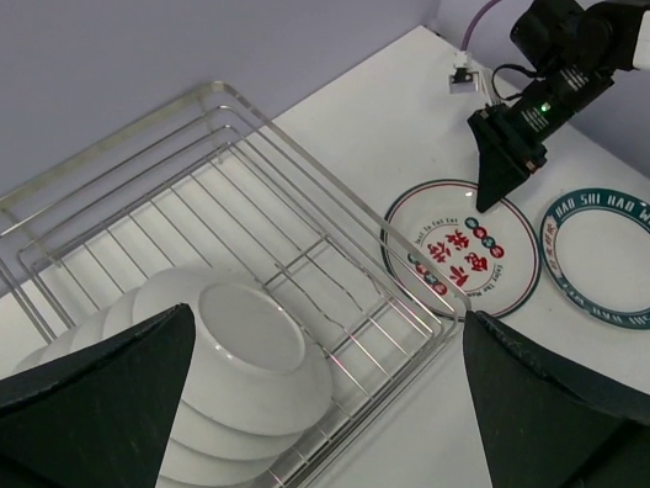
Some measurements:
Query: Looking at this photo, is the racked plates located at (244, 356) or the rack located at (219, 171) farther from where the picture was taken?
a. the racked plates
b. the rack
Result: b.
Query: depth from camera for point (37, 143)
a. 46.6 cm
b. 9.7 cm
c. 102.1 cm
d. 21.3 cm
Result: a.
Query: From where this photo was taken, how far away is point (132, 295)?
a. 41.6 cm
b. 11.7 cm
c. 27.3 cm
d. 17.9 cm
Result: a.
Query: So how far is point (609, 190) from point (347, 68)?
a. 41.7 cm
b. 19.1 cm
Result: a.
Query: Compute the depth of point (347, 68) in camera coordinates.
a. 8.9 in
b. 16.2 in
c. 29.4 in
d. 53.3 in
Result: c.
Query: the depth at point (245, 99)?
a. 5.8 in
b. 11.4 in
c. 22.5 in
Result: c.
